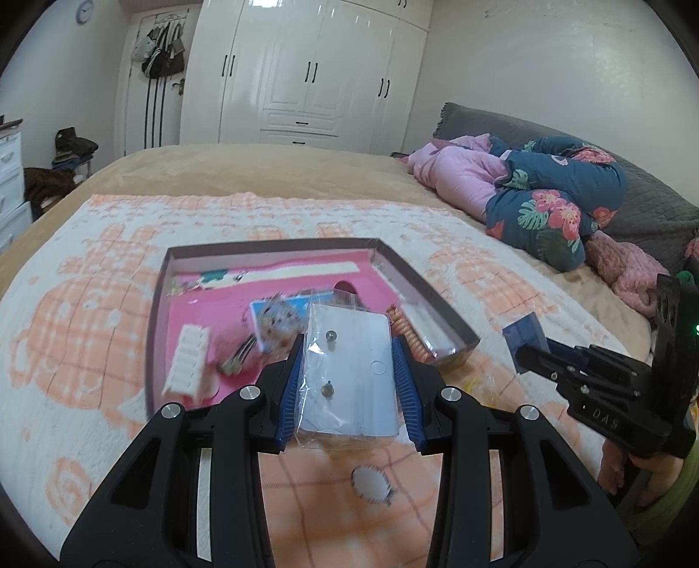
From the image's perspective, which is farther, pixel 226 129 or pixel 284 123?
pixel 284 123

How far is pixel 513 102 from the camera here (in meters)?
1.45

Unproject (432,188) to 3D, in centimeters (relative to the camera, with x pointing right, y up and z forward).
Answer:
(37.7, 40.6, 113.8)

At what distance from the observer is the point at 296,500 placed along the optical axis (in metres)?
0.13

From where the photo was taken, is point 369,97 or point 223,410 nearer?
point 223,410

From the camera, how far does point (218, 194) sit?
54.8cm

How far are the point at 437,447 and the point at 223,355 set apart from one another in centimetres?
17.6

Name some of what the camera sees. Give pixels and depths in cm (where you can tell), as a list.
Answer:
- shallow brown box (163, 281): 24.1 cm
- clear bag (350, 376)
- orange coil (404, 332)

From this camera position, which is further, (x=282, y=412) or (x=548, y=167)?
(x=548, y=167)

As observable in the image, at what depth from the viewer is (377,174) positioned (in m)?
1.16

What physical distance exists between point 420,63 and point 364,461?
3.40 meters

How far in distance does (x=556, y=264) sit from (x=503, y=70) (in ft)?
6.38

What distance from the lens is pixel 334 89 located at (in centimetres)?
220.2

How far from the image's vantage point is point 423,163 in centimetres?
111.6

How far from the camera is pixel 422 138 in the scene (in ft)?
8.20

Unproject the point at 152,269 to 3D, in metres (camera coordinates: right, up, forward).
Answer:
(-0.260, 0.011, 0.288)

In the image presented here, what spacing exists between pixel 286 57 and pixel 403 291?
2.65m

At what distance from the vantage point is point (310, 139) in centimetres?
243.5
